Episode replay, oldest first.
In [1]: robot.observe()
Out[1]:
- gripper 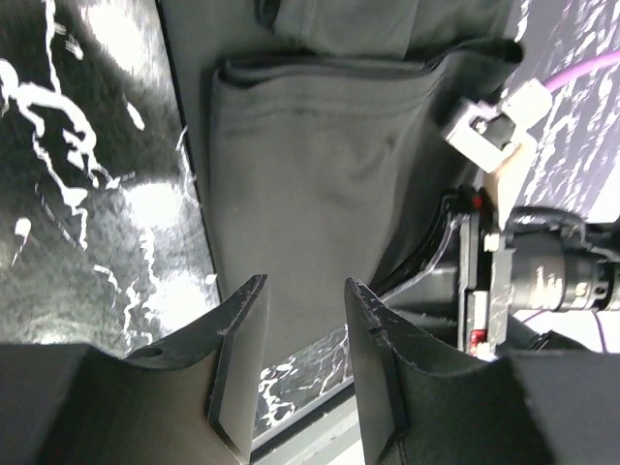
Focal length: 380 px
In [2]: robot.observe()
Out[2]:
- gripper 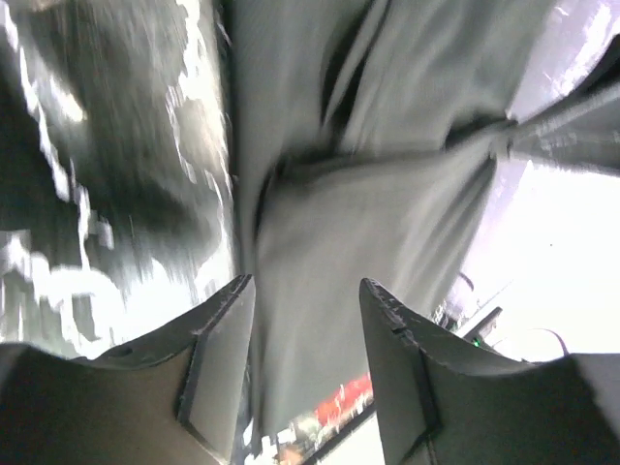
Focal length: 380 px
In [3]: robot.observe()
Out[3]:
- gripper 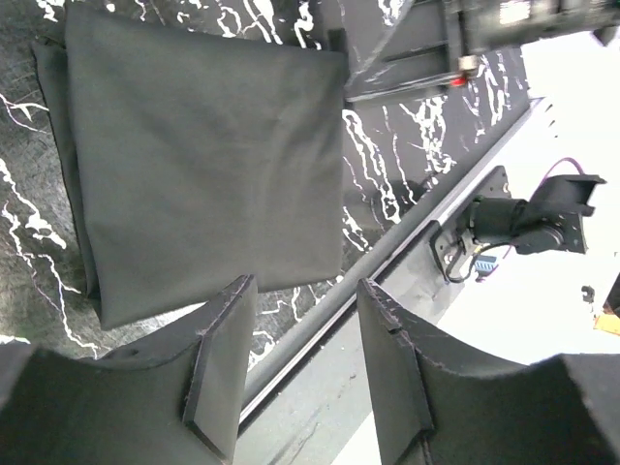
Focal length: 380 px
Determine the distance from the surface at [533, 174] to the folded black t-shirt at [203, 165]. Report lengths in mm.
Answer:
583 mm
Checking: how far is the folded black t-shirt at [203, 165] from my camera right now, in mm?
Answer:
293 mm
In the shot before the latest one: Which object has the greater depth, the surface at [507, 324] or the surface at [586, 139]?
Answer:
the surface at [507, 324]
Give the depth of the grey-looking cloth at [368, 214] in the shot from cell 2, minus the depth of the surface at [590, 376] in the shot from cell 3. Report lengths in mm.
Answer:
178 mm
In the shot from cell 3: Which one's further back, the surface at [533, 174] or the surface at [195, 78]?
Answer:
the surface at [533, 174]
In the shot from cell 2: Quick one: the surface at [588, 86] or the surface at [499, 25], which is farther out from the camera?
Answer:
the surface at [588, 86]
